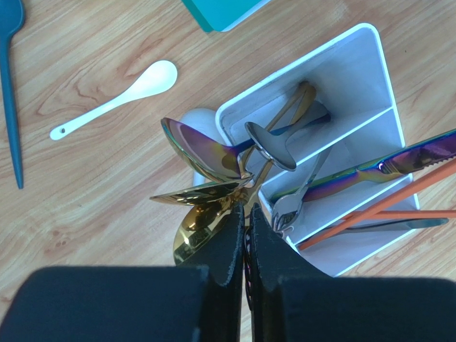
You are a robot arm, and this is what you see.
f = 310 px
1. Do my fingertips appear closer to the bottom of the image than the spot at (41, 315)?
No.
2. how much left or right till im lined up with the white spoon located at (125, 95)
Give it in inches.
Left: 4 inches.
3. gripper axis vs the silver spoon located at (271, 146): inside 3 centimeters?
Yes.
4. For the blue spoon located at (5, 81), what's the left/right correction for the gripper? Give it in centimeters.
Left: 21 centimeters.
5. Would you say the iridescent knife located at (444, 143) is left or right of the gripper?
Right.
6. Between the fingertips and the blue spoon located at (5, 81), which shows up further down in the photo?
The fingertips.
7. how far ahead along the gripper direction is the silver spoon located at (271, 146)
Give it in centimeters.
Around 3 centimeters.
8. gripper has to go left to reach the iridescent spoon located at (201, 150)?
Yes.
